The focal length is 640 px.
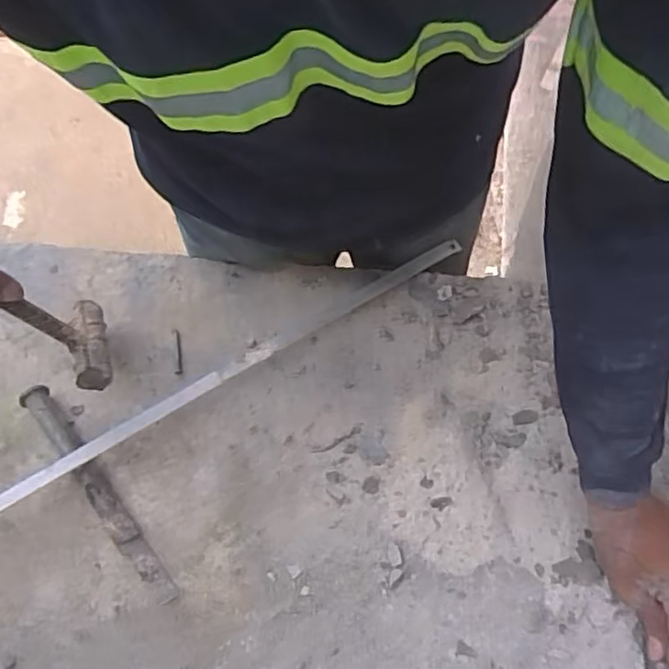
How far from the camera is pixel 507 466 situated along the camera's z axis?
1.910 ft

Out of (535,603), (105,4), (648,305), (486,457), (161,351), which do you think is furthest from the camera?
(161,351)

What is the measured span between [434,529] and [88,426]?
345 mm

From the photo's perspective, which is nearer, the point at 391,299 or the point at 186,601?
the point at 186,601

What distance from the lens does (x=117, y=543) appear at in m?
0.56

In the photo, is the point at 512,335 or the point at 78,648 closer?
the point at 78,648

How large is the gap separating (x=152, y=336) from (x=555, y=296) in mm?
408

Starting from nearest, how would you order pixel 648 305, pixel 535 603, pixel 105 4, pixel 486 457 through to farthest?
pixel 105 4 < pixel 648 305 < pixel 535 603 < pixel 486 457

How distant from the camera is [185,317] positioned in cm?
67.0

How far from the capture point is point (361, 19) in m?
0.29

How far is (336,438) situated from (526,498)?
183 millimetres

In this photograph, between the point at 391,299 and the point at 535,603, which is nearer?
the point at 535,603

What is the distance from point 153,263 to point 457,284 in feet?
1.07

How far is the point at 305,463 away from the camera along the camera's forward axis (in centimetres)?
60.3

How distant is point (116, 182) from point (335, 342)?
128.6 centimetres

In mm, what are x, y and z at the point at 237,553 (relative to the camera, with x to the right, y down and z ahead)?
(-88, 199, 572)

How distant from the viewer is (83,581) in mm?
566

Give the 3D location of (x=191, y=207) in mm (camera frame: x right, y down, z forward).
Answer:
(-124, -109, 559)

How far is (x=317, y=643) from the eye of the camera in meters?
0.54

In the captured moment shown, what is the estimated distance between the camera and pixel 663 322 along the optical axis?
0.41 metres

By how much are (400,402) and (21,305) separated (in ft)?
1.16

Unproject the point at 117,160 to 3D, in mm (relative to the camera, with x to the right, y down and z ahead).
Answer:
(-587, -471, 1761)

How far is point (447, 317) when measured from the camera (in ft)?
2.15
